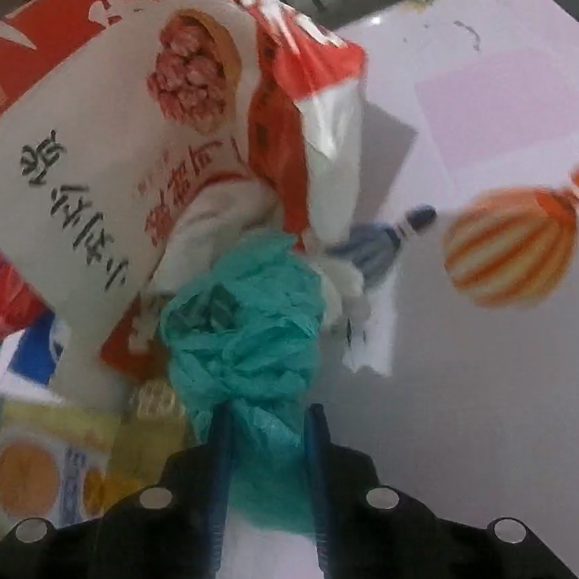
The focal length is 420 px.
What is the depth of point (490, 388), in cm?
13.5
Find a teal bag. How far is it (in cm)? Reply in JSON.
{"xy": [242, 328], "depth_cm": 12.9}
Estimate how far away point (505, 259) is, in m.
0.155
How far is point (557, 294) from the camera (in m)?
0.135
